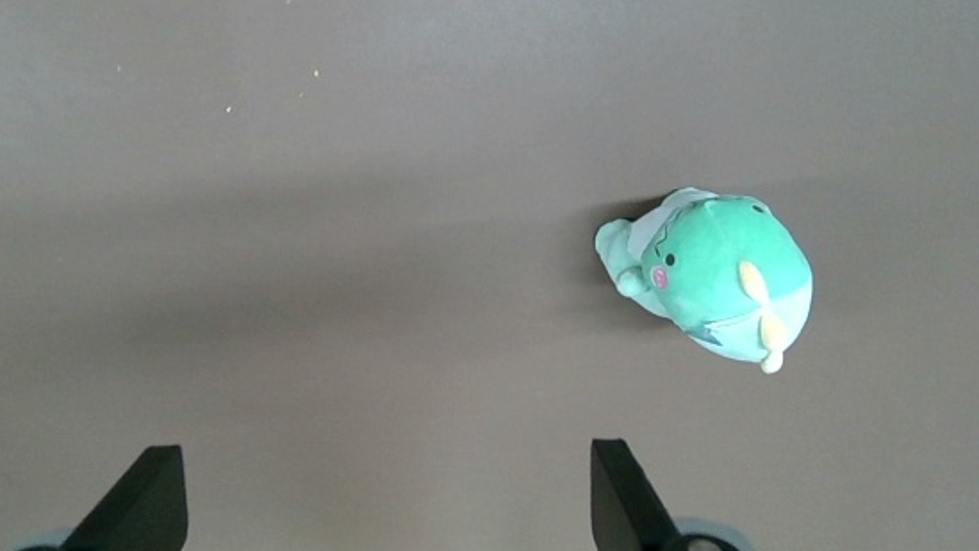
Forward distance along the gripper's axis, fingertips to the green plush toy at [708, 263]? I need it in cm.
roughly 27.5 cm
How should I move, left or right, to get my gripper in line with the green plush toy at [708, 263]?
right
